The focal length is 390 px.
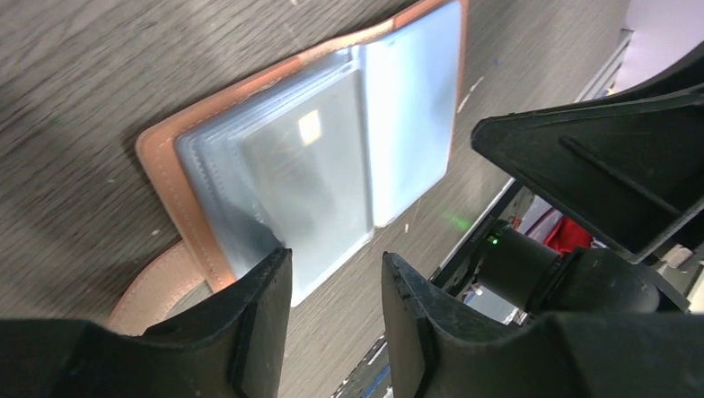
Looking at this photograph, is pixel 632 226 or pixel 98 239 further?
pixel 632 226

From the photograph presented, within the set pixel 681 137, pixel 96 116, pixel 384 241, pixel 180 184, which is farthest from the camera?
pixel 384 241

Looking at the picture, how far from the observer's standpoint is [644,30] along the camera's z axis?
43.0 cm

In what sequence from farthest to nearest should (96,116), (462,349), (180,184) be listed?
(180,184) → (96,116) → (462,349)

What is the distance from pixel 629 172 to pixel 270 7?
14.6cm

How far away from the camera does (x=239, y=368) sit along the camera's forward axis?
0.071 meters

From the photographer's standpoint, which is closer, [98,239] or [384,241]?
[98,239]

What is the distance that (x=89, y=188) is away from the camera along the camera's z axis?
0.322 ft

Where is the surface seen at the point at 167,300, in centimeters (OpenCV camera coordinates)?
(-6.4, 3.5, 13.0)

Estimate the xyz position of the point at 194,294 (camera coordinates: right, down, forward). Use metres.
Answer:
(-0.059, 0.036, 0.141)

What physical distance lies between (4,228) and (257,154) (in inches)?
2.62

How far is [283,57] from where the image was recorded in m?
0.124

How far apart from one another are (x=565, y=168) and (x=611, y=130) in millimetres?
21

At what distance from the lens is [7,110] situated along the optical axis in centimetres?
7.9

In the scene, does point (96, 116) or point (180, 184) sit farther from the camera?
point (180, 184)

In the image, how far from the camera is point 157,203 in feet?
0.376

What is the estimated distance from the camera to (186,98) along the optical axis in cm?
10.7

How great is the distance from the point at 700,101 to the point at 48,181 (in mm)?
204

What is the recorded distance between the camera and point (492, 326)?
75 millimetres

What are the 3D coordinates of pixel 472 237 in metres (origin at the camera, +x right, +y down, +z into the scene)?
(0.110, 0.036, 0.356)

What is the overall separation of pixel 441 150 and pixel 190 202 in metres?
0.136

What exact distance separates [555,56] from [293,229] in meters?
0.268

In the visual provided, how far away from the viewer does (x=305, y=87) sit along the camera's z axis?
5.01 inches
